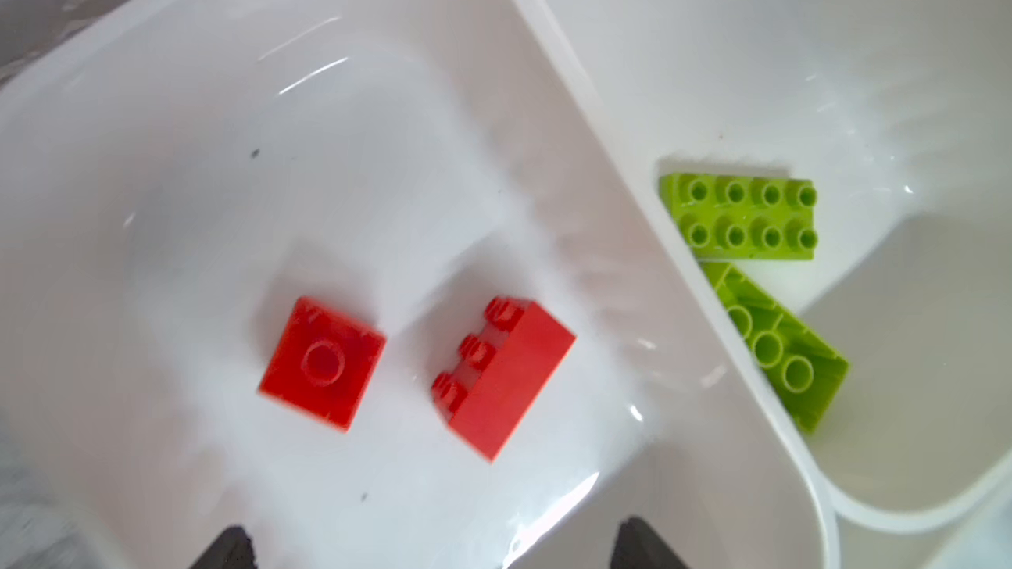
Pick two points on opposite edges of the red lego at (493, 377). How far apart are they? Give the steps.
Actual span ≈ 4.7 cm
Edge pixels: (456, 431), (543, 308)
Span in pixels = √((543 − 456)² + (431 − 308)²) = 151 px
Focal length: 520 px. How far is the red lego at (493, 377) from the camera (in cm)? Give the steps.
Depth = focal length × actual span ÷ span in pixels = 520 × 4.7 ÷ 151 = 16.2 cm
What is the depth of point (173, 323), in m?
0.185
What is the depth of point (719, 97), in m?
0.225
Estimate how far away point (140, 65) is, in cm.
14.1
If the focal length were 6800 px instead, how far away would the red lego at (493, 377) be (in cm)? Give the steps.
Depth = focal length × actual span ÷ span in pixels = 6800 × 4.7 ÷ 151 = 211.7 cm
